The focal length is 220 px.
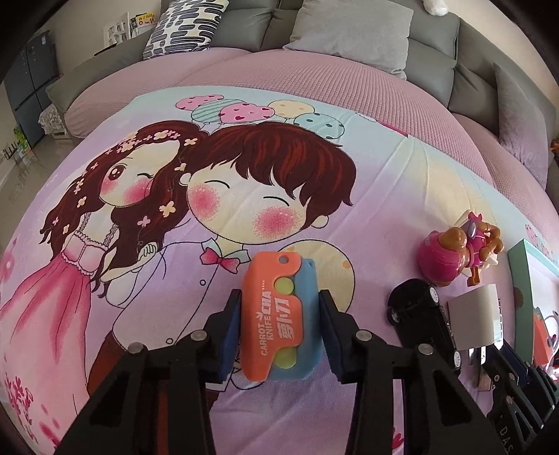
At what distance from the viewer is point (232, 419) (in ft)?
0.28

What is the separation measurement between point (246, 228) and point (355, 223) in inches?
3.03

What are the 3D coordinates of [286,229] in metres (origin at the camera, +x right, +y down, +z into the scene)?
(0.005, -0.008, 0.143)

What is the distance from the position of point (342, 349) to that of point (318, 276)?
0.06 meters

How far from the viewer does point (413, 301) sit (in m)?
0.10

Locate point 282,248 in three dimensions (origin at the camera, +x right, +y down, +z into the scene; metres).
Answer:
(0.002, 0.005, 0.138)

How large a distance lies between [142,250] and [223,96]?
239 mm

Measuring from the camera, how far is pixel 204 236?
139 millimetres

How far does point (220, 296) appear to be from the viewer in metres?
0.12

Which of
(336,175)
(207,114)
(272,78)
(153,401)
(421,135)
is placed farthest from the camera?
(272,78)

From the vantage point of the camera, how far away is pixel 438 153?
0.734ft

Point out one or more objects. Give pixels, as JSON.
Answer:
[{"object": "white charger", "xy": [473, 320]}]

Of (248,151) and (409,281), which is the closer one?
(409,281)

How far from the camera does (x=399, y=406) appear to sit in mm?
87

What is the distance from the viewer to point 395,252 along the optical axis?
0.14 meters

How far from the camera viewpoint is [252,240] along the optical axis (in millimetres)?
139

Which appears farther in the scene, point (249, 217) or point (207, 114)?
point (207, 114)

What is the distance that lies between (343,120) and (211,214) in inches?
7.76
